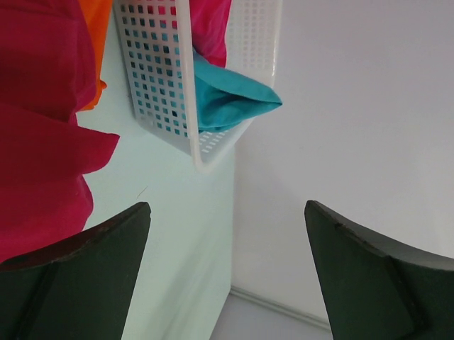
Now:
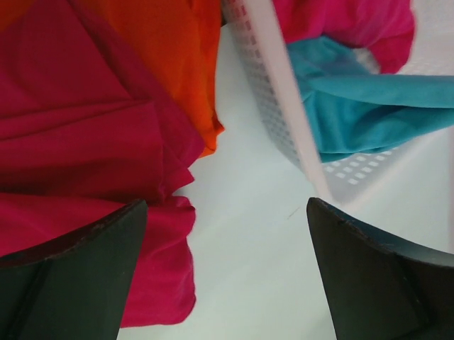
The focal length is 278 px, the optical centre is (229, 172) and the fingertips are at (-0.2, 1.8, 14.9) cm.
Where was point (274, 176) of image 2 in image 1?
[132, 150]
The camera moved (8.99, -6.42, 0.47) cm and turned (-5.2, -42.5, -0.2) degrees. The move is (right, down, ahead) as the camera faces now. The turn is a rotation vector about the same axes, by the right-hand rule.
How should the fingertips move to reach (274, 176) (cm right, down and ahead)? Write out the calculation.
Match in image 1: (132, 150)
Lens distortion: small
With the camera's turn undone = (132, 150) rotated by (5.2, 42.5, 0.2) degrees = (349, 122)
Parallax in x = 349 − 274 = 75 px
Pixels from centre = 349 − 229 = 120 px
Depth = (focal length × move right − pixels from centre × move ahead) ÷ parallax = (278 × 8.99 − 120 × 0.47) ÷ 75 = (2499.22 − 56.4) ÷ 75 = 2442.82 ÷ 75 = 32.6 cm
Right of the camera = (x − centre x) × depth ÷ focal length = (274 − 229) × 32.6 ÷ 278 = 5.3 cm
Down from the camera = (y − centre y) × depth ÷ focal length = (176 − 172) × 32.6 ÷ 278 = 0.5 cm
Offset = (right, down, depth) − fingertips = (5.3, 0.5, 32.6) − (-0.2, 1.8, 14.9) = (5.5, -1.3, 17.7) cm
Between the fingers? no
